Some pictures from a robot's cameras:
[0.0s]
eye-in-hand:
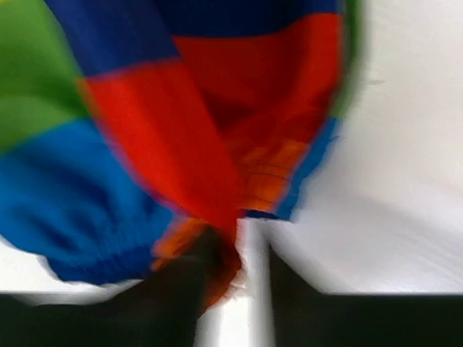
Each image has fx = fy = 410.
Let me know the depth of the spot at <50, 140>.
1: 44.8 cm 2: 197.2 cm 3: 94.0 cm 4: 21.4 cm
4: 21.4 cm
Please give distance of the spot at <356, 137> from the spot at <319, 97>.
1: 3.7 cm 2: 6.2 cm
1: 3.7 cm
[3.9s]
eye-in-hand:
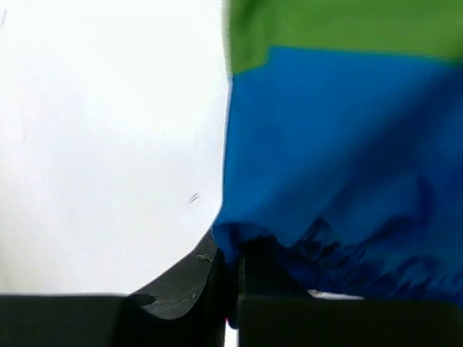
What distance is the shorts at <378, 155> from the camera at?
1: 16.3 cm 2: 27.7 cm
1: 16.3 cm
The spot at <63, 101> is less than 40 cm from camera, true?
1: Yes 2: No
1: Yes
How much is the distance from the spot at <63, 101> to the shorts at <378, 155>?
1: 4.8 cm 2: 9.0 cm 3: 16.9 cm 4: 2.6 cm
3: 16.9 cm
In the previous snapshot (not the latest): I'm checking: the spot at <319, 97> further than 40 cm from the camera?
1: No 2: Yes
1: No
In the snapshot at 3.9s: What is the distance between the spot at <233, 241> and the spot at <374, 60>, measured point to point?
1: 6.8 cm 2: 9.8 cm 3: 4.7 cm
2: 9.8 cm
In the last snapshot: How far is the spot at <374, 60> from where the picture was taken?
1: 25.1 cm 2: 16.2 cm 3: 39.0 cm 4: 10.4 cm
2: 16.2 cm
